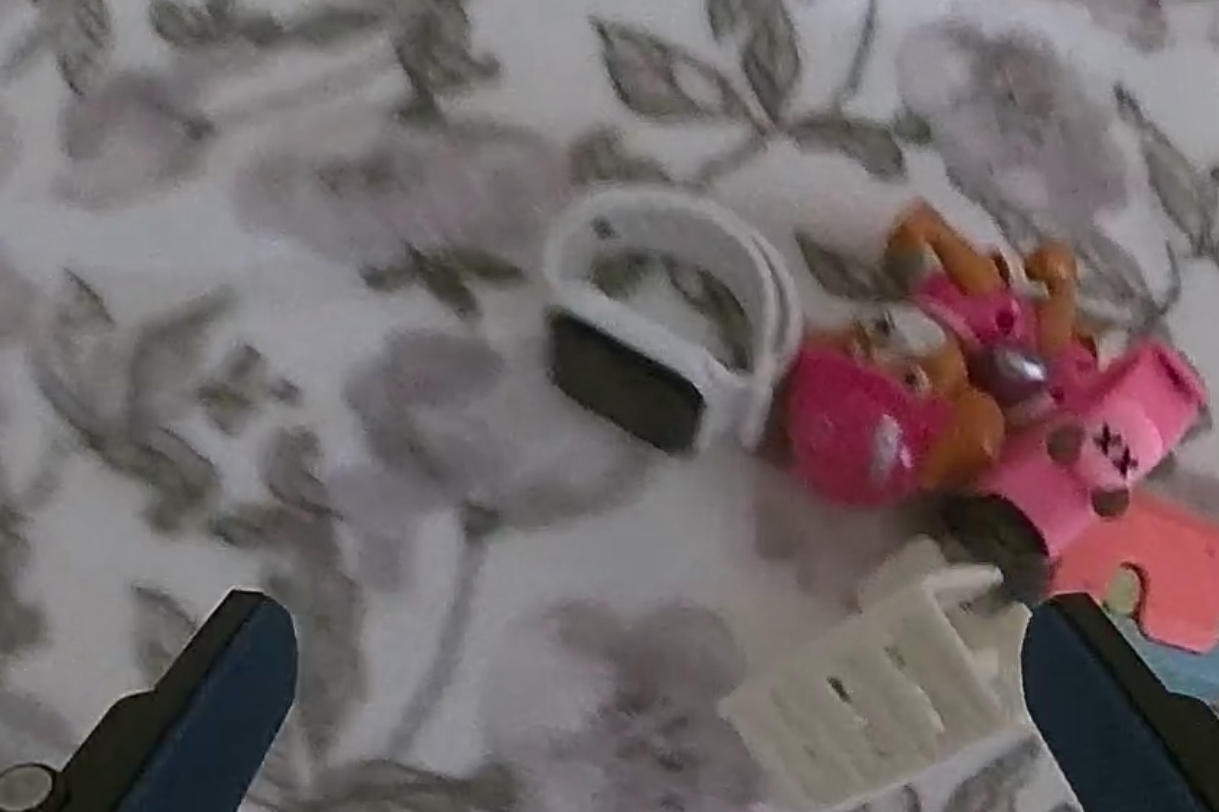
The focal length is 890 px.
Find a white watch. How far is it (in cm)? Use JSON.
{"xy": [621, 364], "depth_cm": 17.2}
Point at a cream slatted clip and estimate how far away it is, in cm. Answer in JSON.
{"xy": [917, 678], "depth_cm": 13.4}
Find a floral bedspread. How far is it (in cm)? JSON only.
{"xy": [35, 247], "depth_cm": 19.8}
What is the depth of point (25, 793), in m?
0.061
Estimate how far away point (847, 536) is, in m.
0.188
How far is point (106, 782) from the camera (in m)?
0.066
